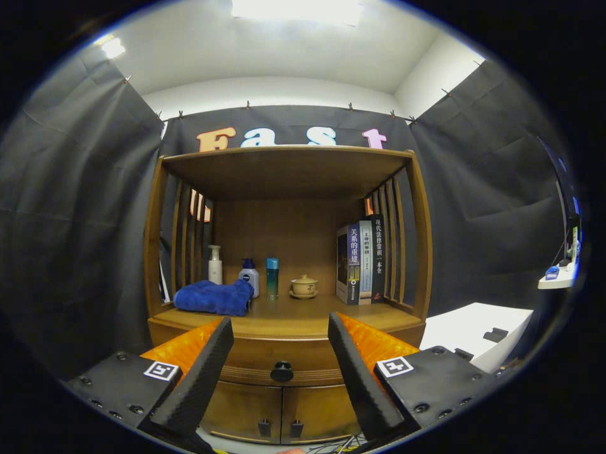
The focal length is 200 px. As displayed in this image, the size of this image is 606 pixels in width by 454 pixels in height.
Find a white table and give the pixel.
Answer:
[475, 334]

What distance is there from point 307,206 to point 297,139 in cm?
80.2

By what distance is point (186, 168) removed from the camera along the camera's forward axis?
41.3cm

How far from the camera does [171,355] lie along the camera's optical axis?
2.59 inches

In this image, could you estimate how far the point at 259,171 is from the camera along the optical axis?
18.44 inches

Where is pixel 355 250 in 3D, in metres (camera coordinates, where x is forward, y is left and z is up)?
(0.510, -0.135, -0.069)

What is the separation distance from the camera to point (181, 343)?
8.2 cm

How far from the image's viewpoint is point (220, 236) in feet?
2.280

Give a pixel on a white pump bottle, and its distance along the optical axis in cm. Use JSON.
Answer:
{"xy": [215, 265], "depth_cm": 60.2}

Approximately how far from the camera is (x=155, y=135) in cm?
106.7

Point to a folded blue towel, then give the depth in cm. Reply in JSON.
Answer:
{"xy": [213, 297], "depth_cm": 39.2}

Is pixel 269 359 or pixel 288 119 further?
pixel 288 119

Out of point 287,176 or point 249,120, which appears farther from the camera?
point 249,120

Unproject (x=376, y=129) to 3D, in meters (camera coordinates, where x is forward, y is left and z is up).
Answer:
(1.336, -0.596, 0.865)

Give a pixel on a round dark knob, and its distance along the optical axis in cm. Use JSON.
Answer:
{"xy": [281, 372], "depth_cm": 25.7}

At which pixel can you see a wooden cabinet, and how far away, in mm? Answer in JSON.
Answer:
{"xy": [288, 188], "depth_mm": 598}

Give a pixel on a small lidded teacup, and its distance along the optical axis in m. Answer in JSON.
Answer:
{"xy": [303, 286], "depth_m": 0.588}

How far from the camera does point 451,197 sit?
116.0 centimetres

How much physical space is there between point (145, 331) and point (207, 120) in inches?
69.93

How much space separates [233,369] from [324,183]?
0.566m

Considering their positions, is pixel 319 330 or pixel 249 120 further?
pixel 249 120

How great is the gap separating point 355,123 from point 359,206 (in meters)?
1.054

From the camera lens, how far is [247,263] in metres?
0.626
